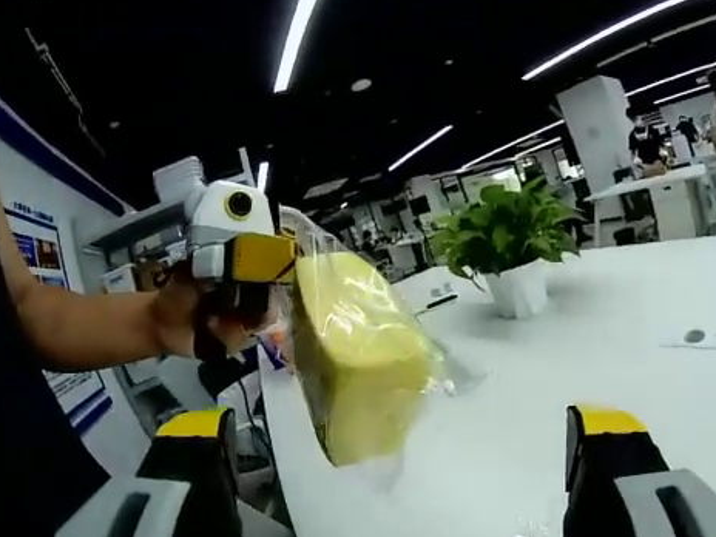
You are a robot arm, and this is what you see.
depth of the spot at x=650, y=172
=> Estimated at 2461 millimetres.
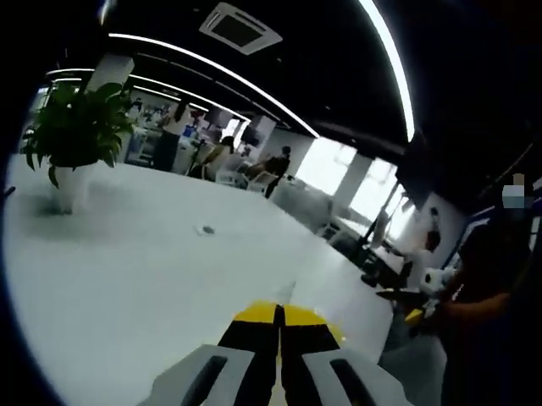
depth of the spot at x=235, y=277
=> Estimated at 402 millimetres.
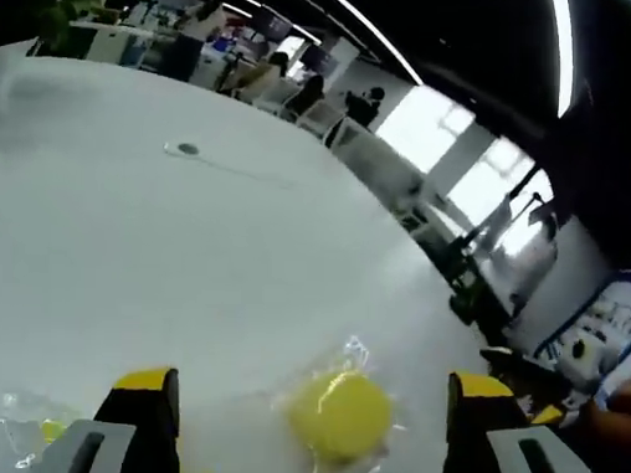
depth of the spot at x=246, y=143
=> Estimated at 579 millimetres.
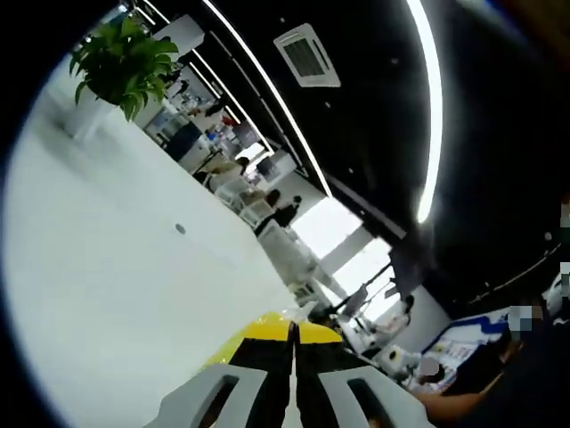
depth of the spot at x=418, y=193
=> Estimated at 2605 millimetres.
